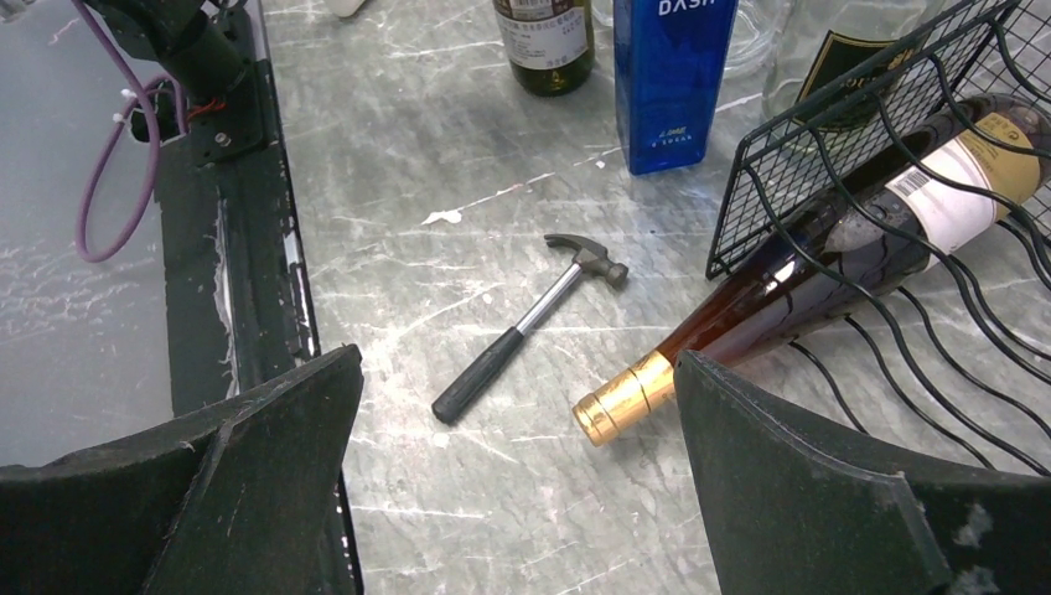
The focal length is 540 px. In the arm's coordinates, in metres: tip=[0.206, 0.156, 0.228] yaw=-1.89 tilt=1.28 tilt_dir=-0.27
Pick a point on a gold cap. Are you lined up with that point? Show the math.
Gold cap: pixel (640, 387)
Where the gripper would land if lowered vertically: (579, 456)
Error right in the image ≈ 0.040 m
Error up in the image ≈ 0.032 m
Image right, in the arm's axes = (cos(yaw), sin(yaw)) = (cos(-1.89), sin(-1.89)) = (-0.314, -0.949)
Image up, in the arm's axes = (-sin(yaw), cos(yaw)) = (0.949, -0.314)
Move = error right × image right + error up × image up = 0.040 × (-0.314, -0.949) + 0.032 × (0.949, -0.314) = (0.018, -0.048) m
Goal = tip + move = (0.206, 0.156) + (0.018, -0.048) = (0.224, 0.108) m
Length of the move = √(0.018² + (-0.048)²) = 0.051 m
Lined up (within 0.02 m)? 0.051 ≥ 0.02, so no
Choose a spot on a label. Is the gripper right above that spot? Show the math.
Label: pixel (542, 24)
Where the gripper would land if lowered vertically: (579, 456)
Error right in the image ≈ -0.012 m
Error up in the image ≈ 0.301 m
Image right, in the arm's axes = (cos(yaw), sin(yaw)) = (cos(-1.89), sin(-1.89)) = (-0.314, -0.949)
Image up, in the arm's axes = (-sin(yaw), cos(yaw)) = (0.949, -0.314)
Move = error right × image right + error up × image up = -0.012 × (-0.314, -0.949) + 0.301 × (0.949, -0.314) = (0.289, -0.083) m
Goal = tip + move = (0.206, 0.156) + (0.289, -0.083) = (0.495, 0.073) m
Length of the move = √(0.289² + (-0.083)²) = 0.301 m
Lined up (within 0.02 m)? 0.301 ≥ 0.02, so no
